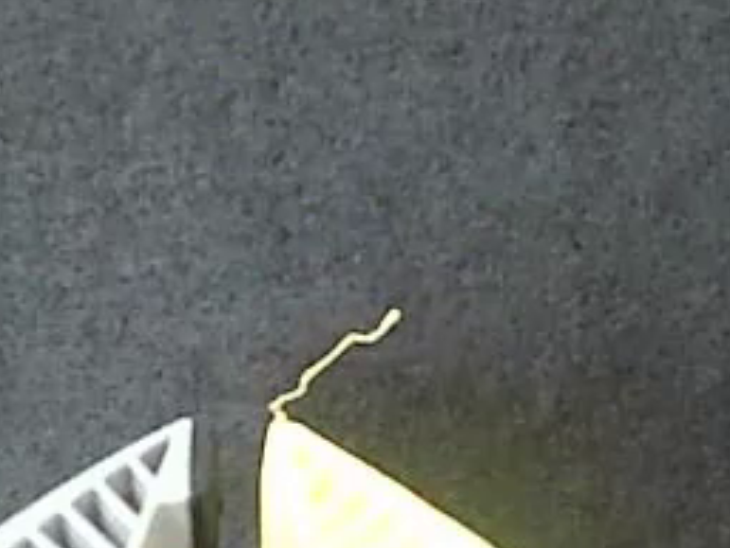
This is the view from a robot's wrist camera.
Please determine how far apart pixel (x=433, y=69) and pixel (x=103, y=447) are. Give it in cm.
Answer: 5.3 cm
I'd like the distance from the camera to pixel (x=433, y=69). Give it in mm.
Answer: 135 mm
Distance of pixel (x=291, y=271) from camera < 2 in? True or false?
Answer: false
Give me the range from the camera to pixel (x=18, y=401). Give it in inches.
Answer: 5.5 in
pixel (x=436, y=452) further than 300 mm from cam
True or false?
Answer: false
